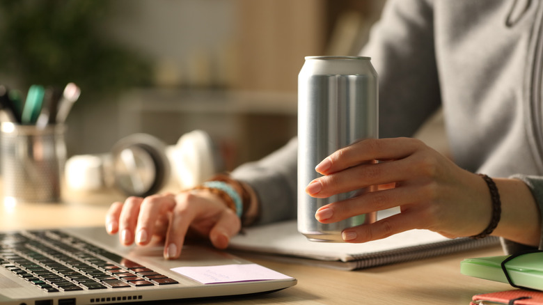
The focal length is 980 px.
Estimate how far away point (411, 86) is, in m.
1.280
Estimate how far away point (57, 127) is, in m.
1.342
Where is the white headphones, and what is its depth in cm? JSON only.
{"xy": [146, 165], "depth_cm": 137.5}
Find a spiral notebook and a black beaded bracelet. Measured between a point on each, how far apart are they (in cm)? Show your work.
Spiral notebook: pixel (349, 253), depth ≈ 87.8 cm
Black beaded bracelet: pixel (494, 208), depth ≈ 83.5 cm
Gap across the image ≈ 12.8 cm
Depth gap = 87.8 − 83.5 = 4.3 cm
Straight-line distance = √(gap across the image² + depth gap²) = √(12.8² + 4.3²) = 13.5 cm
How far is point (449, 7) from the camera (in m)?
1.200
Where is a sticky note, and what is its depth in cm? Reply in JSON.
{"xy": [230, 274], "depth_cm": 80.2}
